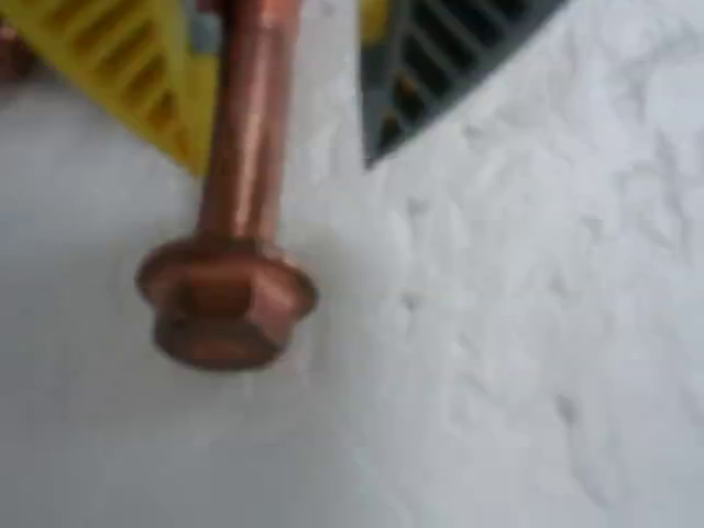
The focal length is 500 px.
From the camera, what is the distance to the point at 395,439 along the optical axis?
148 mm

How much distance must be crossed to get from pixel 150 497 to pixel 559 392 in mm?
126

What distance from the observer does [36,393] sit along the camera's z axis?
5.53 inches

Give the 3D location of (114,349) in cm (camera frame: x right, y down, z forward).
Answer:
(-6.2, 2.5, 13.8)

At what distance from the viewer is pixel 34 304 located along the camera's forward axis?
0.132 metres

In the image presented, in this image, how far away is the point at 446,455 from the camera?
0.150 metres

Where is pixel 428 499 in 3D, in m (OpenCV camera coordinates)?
(0.027, 0.074, 0.154)

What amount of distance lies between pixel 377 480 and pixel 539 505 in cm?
5.1

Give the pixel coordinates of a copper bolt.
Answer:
(237, 219)

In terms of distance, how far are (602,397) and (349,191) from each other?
0.307 ft

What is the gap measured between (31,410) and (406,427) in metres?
0.107

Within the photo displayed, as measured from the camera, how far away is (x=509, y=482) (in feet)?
0.501

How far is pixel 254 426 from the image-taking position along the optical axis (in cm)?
14.4

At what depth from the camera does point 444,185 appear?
122mm

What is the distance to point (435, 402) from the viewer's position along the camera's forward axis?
0.144 meters
